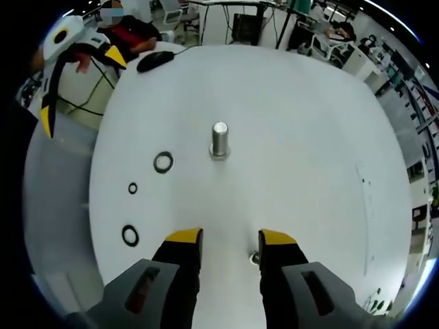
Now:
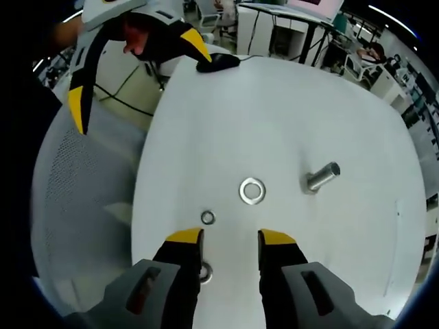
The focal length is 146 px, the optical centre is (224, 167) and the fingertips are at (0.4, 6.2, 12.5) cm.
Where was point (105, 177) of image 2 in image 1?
[71, 175]
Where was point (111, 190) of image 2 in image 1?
[75, 185]
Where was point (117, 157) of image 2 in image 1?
[78, 158]
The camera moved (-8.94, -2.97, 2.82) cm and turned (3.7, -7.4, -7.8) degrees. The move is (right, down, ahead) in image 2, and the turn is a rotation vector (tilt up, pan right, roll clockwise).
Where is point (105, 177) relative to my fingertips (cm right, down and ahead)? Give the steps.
In image 1: (71, 175)
Lens distortion: too large to triangulate
Depth by eye ~ 16.0 cm
Right of the camera ~ -17.3 cm
Down from the camera ~ 1.5 cm
Offset = (right, down, depth) - fingertips = (-17.3, 1.5, 16.0) - (0.4, 6.2, 12.5) = (-17.7, -4.7, 3.5) cm
Between the fingers? no
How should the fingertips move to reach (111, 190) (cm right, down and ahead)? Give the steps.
In image 1: (75, 185)
Lens distortion: too large to triangulate
Depth by eye ~ 16.6 cm
Right of the camera ~ -16.8 cm
Down from the camera ~ 3.4 cm
Offset = (right, down, depth) - fingertips = (-16.8, 3.4, 16.6) - (0.4, 6.2, 12.5) = (-17.2, -2.8, 4.1) cm
Between the fingers? no
